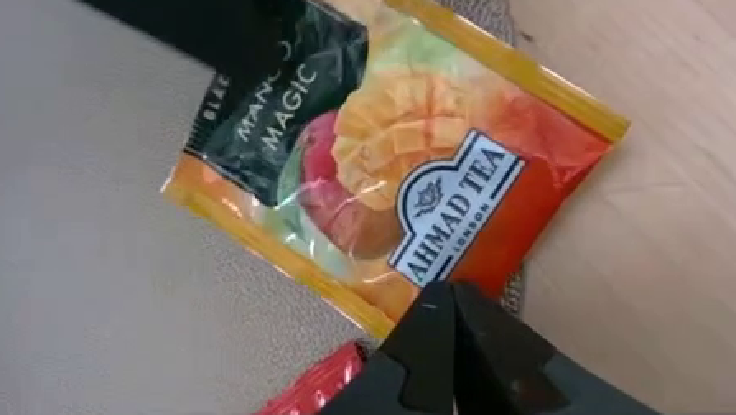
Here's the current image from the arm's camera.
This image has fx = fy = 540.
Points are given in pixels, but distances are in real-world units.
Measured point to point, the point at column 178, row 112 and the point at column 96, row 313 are 65 mm apart.
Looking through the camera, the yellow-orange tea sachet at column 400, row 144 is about 108 mm away.
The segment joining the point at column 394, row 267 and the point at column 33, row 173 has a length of 140 mm.
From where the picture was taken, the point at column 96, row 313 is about 163 mm away.
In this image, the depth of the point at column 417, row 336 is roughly 78 mm.
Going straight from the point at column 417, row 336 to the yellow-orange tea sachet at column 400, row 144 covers 44 mm.
